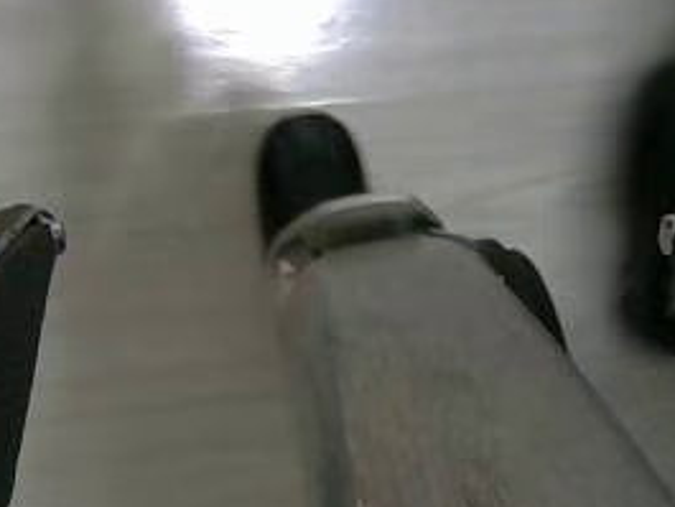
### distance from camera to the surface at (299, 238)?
roughly 0.345 m

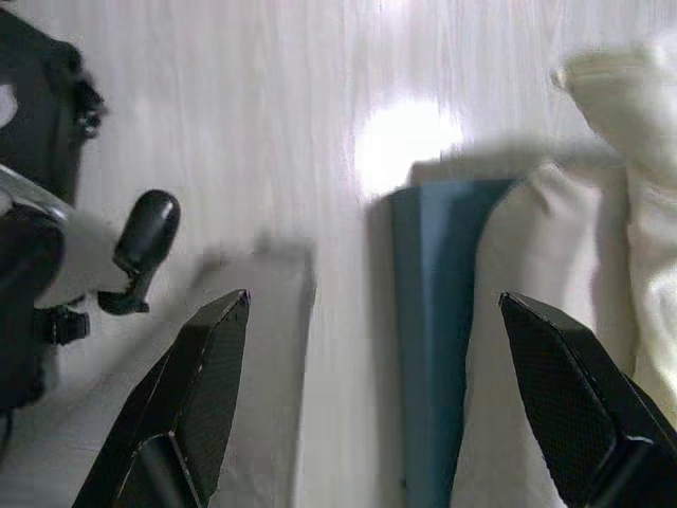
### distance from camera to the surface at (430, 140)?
roughly 0.620 m

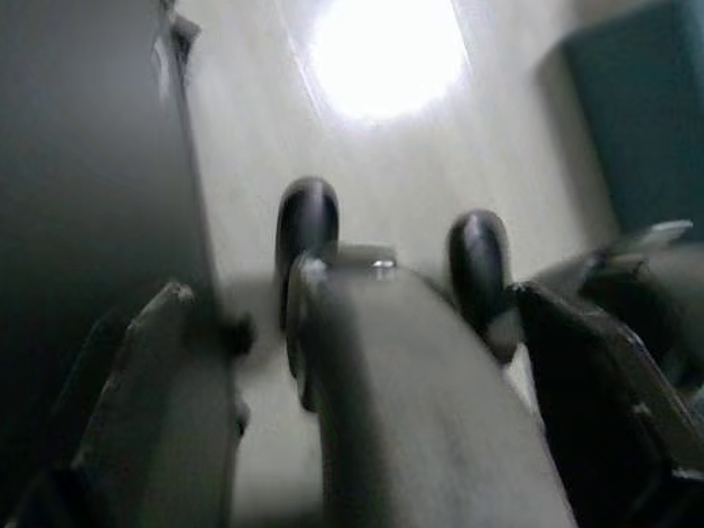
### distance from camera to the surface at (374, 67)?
roughly 0.598 m

